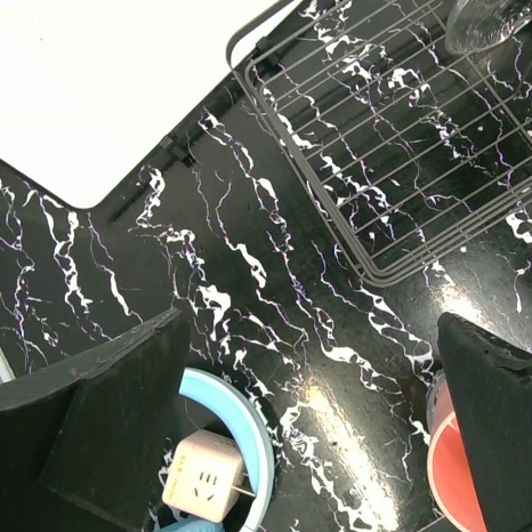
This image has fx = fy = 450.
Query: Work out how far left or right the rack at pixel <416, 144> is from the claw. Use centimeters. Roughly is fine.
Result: 10 cm to the right.
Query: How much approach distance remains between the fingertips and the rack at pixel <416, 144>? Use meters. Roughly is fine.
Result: 0.31 m.
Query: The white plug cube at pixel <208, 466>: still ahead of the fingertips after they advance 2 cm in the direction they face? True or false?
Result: True.
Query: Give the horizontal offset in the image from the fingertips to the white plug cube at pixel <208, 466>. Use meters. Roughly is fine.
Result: 0.10 m to the left.
